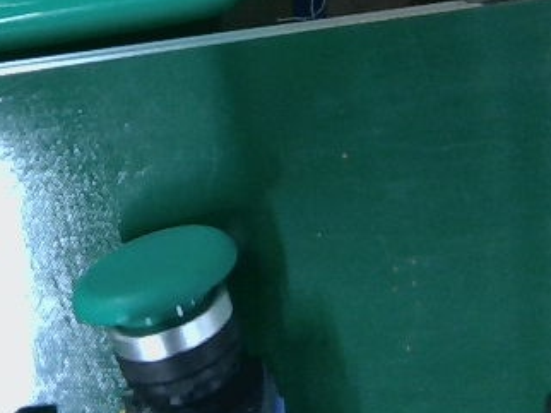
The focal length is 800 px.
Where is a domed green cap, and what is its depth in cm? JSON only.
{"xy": [149, 285], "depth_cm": 17.7}
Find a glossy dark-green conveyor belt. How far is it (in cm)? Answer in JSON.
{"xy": [491, 208], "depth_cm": 18.8}
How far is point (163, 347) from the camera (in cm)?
17.5
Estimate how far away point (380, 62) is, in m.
0.182
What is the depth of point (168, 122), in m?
0.189
